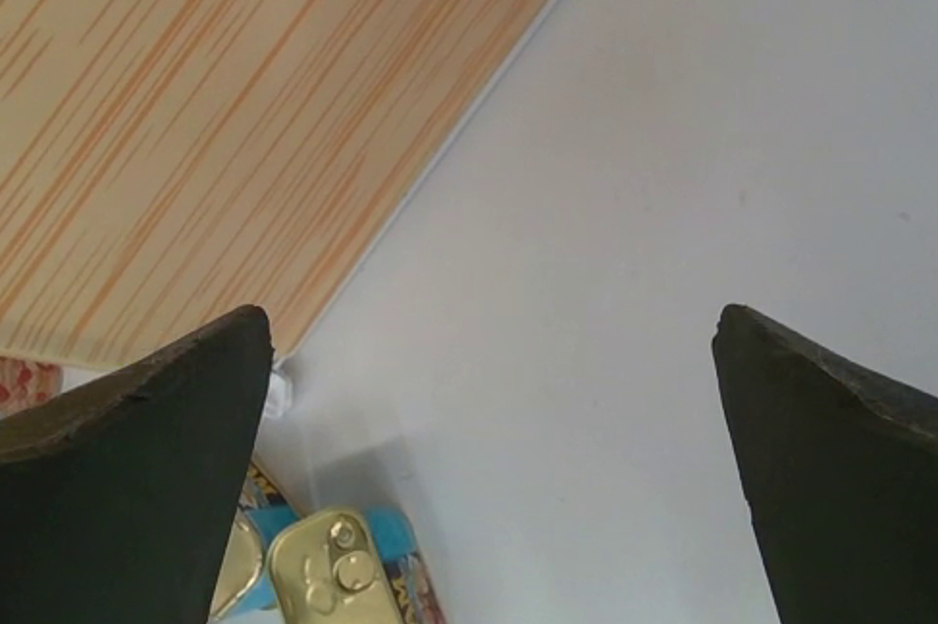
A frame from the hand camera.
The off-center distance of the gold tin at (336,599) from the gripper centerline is 0.071 m to the left.
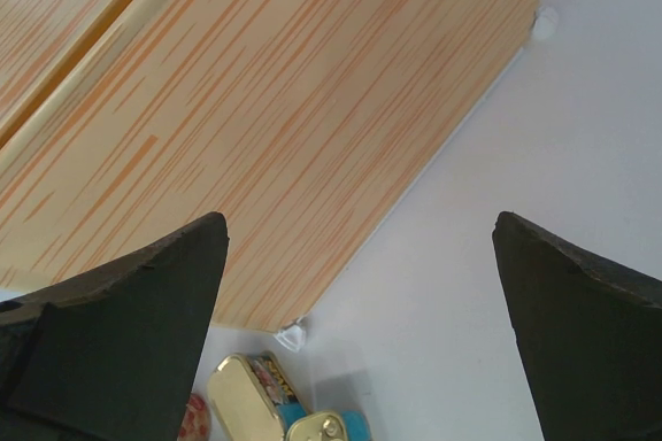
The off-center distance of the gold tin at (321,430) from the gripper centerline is 0.033 m to the left.
